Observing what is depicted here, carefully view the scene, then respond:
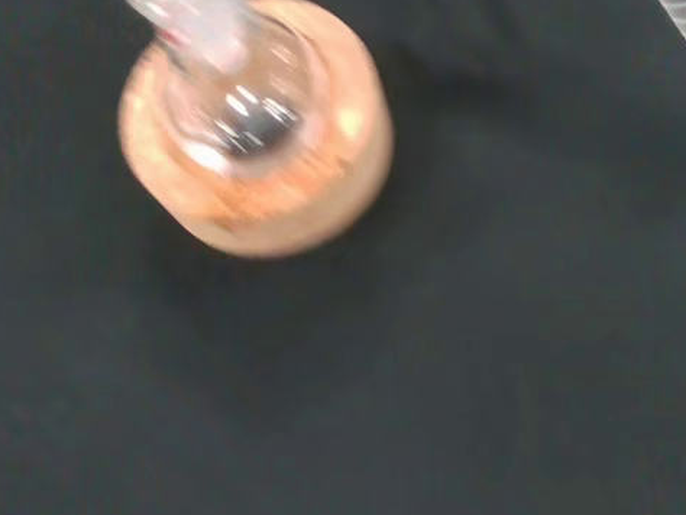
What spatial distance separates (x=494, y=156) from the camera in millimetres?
278

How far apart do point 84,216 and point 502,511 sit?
0.165 meters

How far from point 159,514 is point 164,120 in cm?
11.5

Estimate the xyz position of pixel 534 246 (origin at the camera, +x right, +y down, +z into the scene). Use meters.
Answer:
(0.058, -0.003, 0.266)

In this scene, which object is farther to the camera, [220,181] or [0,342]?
[0,342]

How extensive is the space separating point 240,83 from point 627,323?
0.422 ft

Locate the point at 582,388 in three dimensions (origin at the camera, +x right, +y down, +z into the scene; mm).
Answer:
(67, 37, 249)

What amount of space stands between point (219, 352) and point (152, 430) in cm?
3.0

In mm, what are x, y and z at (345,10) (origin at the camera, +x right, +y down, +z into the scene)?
(1, -86, 308)

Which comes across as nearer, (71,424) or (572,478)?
(572,478)

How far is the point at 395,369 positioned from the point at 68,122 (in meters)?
0.148

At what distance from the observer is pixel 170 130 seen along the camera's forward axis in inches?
10.22

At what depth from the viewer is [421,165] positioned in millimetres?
282

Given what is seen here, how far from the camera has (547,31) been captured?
28.9 centimetres

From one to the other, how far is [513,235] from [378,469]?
81 millimetres

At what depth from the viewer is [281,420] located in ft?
0.863

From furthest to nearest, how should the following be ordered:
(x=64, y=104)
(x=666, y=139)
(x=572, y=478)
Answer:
(x=64, y=104) > (x=666, y=139) > (x=572, y=478)

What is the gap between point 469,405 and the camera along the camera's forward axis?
0.832 ft

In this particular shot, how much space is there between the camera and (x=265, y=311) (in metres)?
0.276

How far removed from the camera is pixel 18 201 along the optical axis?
1.007 ft

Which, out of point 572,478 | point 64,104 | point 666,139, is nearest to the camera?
point 572,478

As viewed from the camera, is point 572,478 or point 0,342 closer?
point 572,478

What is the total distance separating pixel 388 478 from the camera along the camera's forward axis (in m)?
0.252
